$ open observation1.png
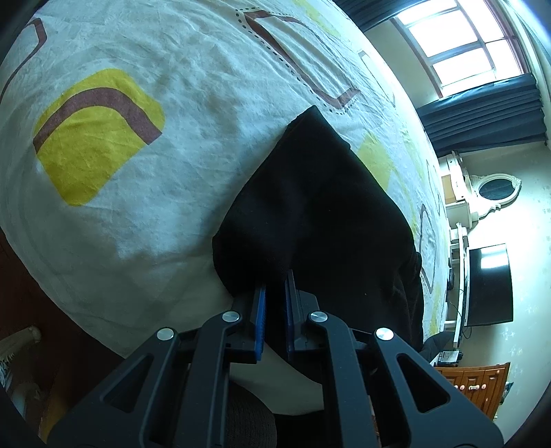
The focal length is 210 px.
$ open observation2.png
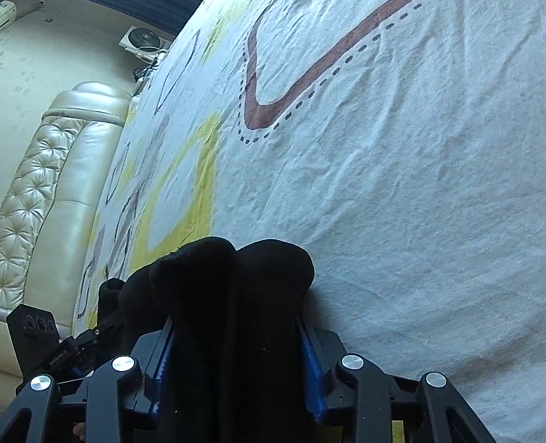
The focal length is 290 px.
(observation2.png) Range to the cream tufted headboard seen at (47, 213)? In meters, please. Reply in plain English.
1.106m, roughly.
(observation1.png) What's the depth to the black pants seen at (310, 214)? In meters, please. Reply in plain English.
I'd estimate 0.161m.
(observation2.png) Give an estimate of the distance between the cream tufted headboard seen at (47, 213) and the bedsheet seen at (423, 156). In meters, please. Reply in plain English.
It's about 1.536m.
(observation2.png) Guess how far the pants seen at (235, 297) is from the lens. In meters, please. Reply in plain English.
Looks like 0.104m.
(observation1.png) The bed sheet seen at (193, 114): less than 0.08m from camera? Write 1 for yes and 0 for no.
0
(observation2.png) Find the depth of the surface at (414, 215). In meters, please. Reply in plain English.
0.102m or so.
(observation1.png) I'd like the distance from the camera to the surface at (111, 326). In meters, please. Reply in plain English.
Roughly 0.077m from the viewpoint.
